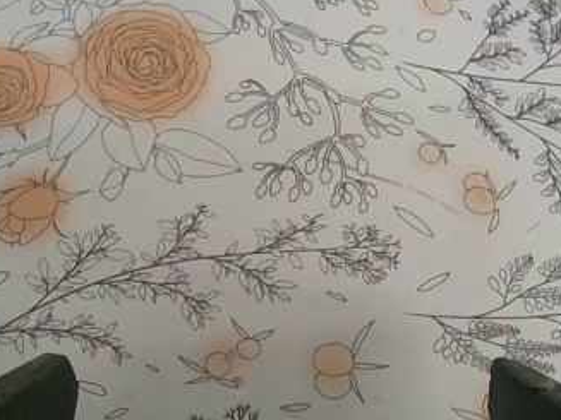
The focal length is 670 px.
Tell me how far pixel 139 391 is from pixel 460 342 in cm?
8.8

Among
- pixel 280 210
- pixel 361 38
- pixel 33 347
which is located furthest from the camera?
pixel 361 38

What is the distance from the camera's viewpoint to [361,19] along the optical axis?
0.221 m

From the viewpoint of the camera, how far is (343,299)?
185mm

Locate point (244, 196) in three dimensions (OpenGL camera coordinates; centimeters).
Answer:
(-1.0, 0.4, -19.3)

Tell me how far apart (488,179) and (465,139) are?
14 millimetres

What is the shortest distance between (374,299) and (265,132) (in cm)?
5.9

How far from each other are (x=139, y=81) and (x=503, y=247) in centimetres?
11.8

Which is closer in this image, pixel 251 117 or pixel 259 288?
pixel 259 288

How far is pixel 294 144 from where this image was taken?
201 millimetres

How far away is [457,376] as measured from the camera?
0.179m

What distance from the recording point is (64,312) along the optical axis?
175mm

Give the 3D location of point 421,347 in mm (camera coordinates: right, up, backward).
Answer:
(39, -38, -181)

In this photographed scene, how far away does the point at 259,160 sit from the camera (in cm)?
19.8

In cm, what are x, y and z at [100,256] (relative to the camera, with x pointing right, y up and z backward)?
(-4.9, -1.3, -18.2)

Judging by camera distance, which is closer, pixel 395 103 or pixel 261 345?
pixel 261 345

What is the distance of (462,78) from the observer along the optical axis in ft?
0.712

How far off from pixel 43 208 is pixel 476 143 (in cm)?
12.8

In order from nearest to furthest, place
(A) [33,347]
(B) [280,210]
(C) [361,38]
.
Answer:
(A) [33,347], (B) [280,210], (C) [361,38]

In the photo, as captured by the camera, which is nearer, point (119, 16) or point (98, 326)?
point (98, 326)

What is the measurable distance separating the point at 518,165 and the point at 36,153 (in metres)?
0.142

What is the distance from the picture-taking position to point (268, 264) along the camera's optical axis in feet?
0.610

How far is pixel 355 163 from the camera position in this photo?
20.1cm
